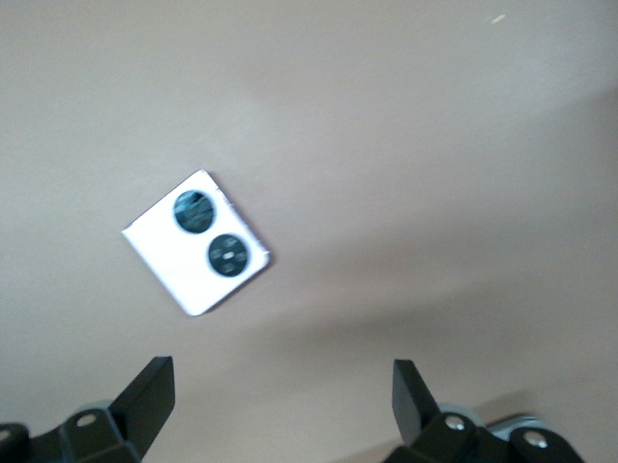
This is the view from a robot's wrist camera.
Operator: depth from camera for pixel x=575, y=369
Give it in inches.
Robot: Around 11.5 inches.
Operator: Is pixel x=174, y=29 at less than 30 inches from the camera? Reply YES or NO.
Robot: YES.
Operator: What's the range from the camera to pixel x=40, y=391, in inches?
Robot: The camera is 11.8 inches from pixel x=40, y=391.
Operator: What's the 3D distance pixel x=591, y=331 to pixel x=81, y=405, in inches?
Robot: roughly 16.2 inches
Operator: Give the depth of pixel x=591, y=331 relative to the camera. Give it in inches.
Robot: Estimated at 11.5 inches.
Operator: How far into the scene is pixel x=502, y=357, counting from the camera, in inches?
Robot: I'd say 11.5 inches.
Operator: Estimate how far from the lens pixel x=381, y=245 is. Give it in inches.
Robot: It's 11.4 inches away.
